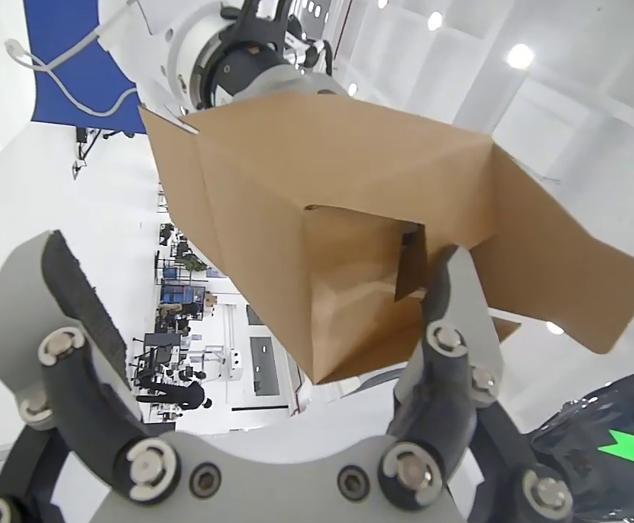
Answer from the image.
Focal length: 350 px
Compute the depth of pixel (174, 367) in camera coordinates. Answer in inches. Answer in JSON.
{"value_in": 246.0}

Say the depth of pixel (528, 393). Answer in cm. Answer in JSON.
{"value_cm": 450.6}

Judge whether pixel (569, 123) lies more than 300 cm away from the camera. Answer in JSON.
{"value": true}

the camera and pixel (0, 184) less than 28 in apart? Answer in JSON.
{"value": false}

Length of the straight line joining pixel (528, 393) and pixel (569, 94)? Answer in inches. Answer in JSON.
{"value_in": 146.1}

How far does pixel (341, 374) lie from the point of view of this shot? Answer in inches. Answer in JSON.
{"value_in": 5.8}

